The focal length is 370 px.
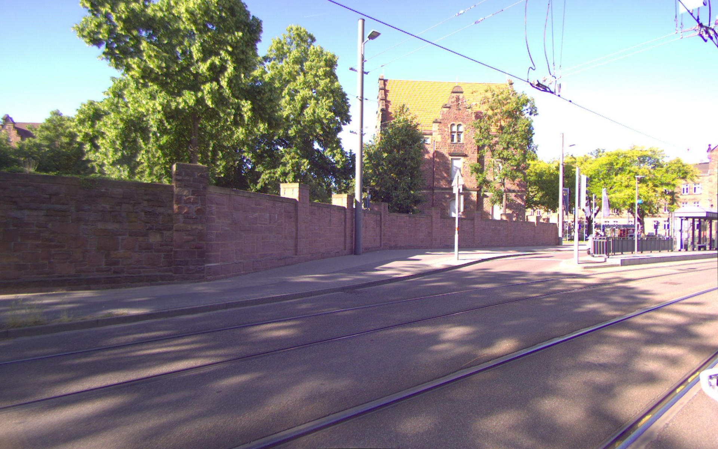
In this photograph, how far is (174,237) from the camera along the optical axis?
873cm

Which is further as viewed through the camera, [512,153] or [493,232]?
[512,153]

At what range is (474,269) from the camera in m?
13.3

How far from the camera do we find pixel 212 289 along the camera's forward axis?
784cm

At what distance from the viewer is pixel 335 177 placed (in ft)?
112

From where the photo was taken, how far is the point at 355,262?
1294 cm

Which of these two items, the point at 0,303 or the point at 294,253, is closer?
the point at 0,303

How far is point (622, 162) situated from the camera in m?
52.5

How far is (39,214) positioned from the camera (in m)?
7.47

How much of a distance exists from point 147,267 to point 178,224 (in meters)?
1.15

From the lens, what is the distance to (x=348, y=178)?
34.5 meters

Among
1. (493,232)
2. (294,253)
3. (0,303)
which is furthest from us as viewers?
(493,232)

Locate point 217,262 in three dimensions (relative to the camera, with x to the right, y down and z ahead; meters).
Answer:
(-3.70, 0.88, 9.45)

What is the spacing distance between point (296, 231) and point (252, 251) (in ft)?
7.69

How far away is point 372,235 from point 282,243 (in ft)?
28.4

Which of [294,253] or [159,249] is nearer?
[159,249]

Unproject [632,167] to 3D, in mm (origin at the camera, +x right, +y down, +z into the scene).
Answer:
(35122, -7429, 47807)

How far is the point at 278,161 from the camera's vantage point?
3297cm

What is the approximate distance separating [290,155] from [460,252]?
18.3m

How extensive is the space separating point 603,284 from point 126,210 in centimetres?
1233

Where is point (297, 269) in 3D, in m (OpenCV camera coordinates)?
(-1.91, 1.22, 10.93)

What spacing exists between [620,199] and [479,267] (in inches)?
1715

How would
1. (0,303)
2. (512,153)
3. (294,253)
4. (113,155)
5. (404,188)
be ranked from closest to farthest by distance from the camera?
(0,303) < (294,253) < (113,155) < (404,188) < (512,153)
